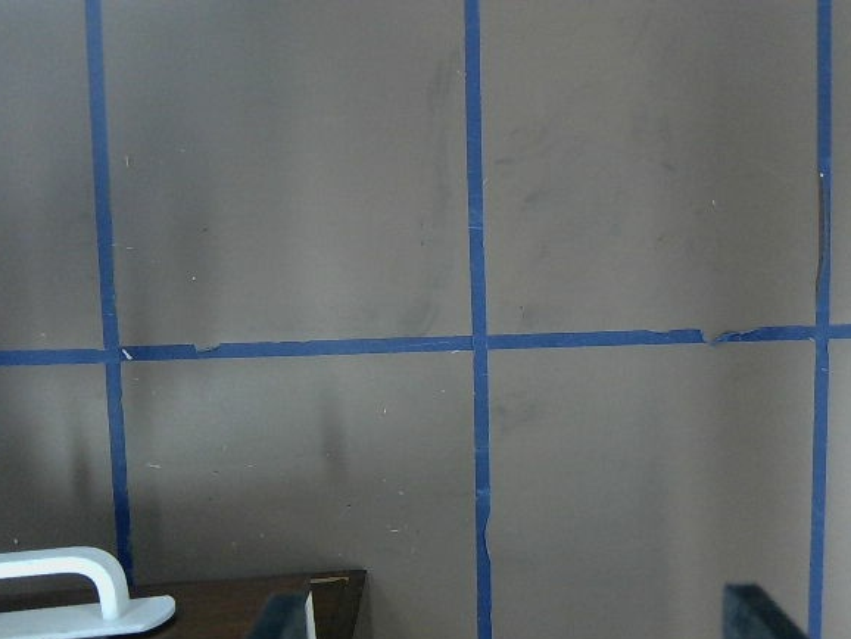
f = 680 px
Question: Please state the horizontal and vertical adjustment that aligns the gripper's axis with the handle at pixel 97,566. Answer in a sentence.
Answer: You'd move 19.2 cm left and 6.4 cm down.

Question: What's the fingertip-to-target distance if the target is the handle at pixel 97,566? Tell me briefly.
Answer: 26.3 cm in a straight line.

